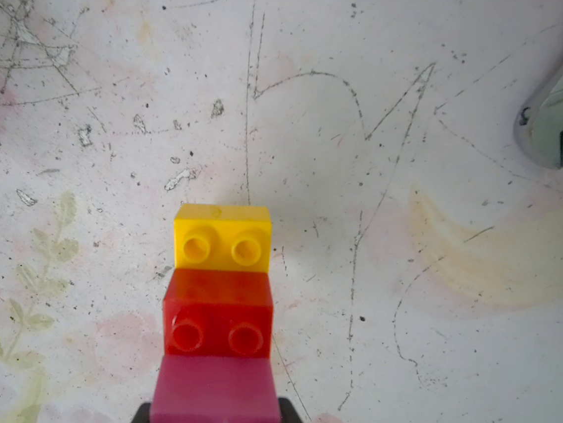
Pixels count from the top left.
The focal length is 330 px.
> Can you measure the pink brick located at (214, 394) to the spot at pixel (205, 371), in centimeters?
Just about 0.8 centimeters.
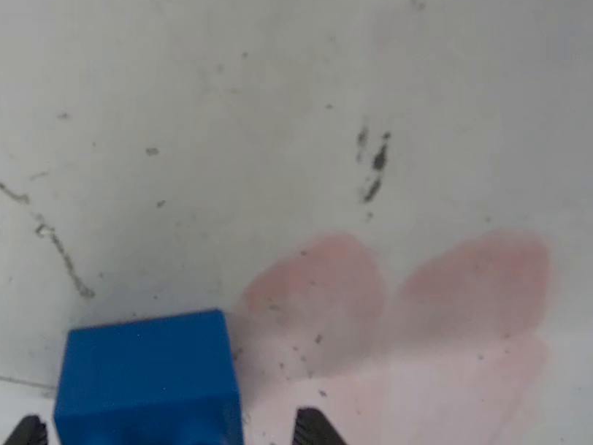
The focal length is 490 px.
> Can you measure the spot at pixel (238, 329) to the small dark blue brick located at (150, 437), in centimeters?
Just about 2.6 centimeters.
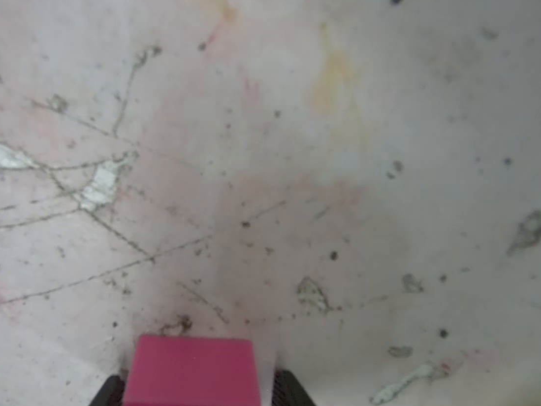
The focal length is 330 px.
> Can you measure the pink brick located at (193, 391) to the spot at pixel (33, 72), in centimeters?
Just about 7.5 centimeters.
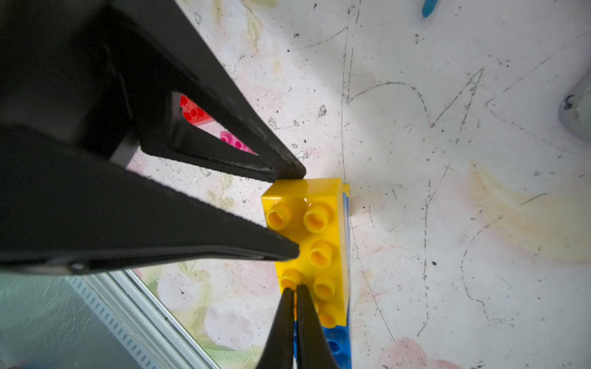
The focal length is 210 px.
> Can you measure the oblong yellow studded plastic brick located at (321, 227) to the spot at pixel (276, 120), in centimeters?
Just about 14.7 centimeters.
